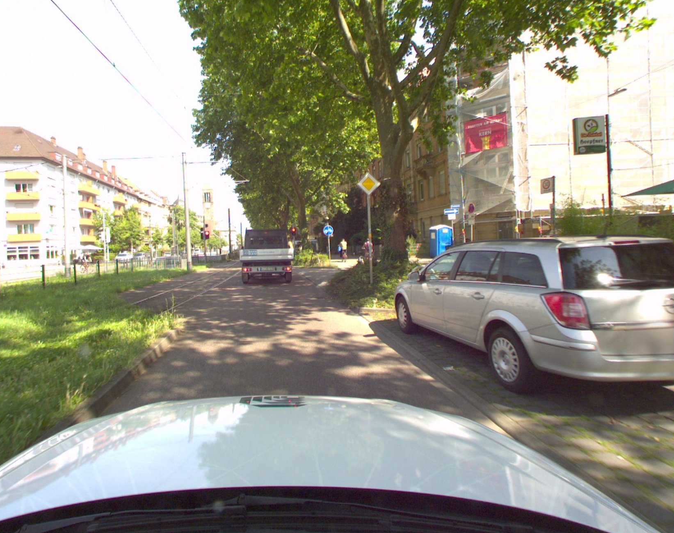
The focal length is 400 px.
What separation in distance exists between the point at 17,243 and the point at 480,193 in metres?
57.3

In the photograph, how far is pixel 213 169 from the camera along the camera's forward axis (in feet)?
80.0

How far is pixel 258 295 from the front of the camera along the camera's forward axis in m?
12.3

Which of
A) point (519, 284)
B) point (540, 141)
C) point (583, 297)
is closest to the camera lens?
point (583, 297)

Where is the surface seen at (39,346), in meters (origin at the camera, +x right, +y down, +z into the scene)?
(-4.45, 1.19, 5.34)

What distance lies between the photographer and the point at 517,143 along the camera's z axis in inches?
1048

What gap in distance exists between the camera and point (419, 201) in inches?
1599

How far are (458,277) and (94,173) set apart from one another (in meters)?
80.8

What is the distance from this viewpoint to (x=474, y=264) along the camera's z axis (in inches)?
204

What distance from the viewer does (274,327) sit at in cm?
736

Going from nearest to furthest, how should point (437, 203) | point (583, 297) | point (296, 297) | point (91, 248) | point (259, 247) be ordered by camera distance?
point (583, 297)
point (296, 297)
point (259, 247)
point (437, 203)
point (91, 248)

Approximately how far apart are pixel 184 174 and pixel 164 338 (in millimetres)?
20807

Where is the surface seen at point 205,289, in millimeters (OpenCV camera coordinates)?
(-4830, 841, 13866)

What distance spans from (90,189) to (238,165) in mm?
49309

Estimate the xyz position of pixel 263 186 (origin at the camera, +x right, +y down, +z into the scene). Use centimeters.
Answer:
(-637, -666, 3273)

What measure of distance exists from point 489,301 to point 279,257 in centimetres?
1113

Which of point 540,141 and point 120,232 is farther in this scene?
point 120,232

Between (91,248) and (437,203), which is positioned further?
(91,248)

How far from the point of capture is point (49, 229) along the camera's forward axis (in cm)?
4987

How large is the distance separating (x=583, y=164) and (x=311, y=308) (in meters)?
26.4

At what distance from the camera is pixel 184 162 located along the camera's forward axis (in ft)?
79.0

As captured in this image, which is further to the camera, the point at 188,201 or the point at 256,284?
the point at 188,201

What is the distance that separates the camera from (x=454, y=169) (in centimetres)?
2849
